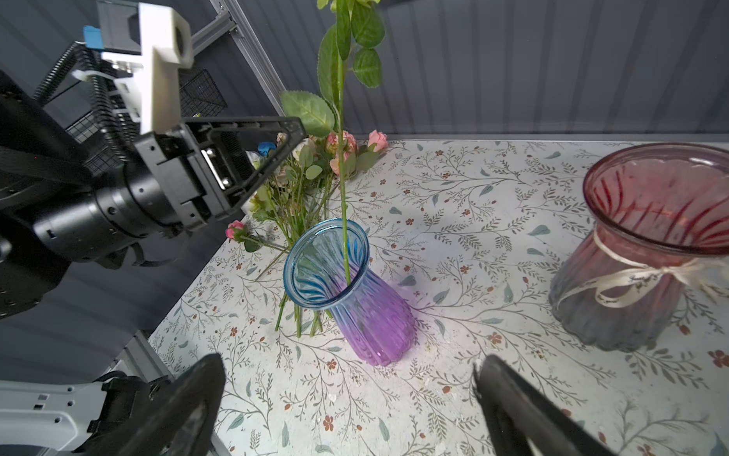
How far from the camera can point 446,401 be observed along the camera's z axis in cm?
35.6

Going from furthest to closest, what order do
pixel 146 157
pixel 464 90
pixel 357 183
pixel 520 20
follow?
1. pixel 357 183
2. pixel 464 90
3. pixel 520 20
4. pixel 146 157

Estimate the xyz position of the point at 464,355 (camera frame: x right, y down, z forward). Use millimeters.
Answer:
(139, 166, 379)

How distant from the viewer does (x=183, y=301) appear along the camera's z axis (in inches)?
25.72

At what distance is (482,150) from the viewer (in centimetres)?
58.1

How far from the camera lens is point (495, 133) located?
24.51 inches

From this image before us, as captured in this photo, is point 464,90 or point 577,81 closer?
point 577,81

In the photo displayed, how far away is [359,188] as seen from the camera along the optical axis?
0.660 metres

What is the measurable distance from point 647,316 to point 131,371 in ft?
2.906

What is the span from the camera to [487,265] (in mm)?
440

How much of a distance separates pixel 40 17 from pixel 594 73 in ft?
3.219

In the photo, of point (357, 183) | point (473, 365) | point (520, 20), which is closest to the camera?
point (473, 365)

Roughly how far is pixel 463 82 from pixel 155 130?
57.6 centimetres

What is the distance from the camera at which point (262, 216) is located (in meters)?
0.723

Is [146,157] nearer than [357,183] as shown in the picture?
Yes

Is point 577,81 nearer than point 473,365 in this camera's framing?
No

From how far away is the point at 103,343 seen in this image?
1.985ft

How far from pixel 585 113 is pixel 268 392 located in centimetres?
74.2

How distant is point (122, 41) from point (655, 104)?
0.709 metres

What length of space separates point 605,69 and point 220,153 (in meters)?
0.598

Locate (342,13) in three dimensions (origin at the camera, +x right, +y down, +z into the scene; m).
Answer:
(-0.019, -0.167, 0.213)

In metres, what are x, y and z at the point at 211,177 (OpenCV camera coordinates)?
(-0.106, -0.033, 0.175)

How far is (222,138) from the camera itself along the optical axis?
0.184 metres
